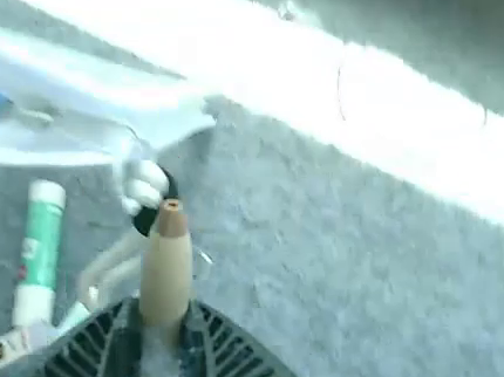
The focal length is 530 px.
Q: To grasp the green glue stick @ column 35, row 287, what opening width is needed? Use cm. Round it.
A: 2 centimeters or so.
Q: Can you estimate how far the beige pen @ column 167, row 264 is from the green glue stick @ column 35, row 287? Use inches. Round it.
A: The distance is about 7 inches.
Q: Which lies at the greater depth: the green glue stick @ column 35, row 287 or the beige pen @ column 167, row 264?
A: The green glue stick is the more distant one.
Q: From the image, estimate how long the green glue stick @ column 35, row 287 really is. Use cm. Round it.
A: I'd guess 8 centimeters.
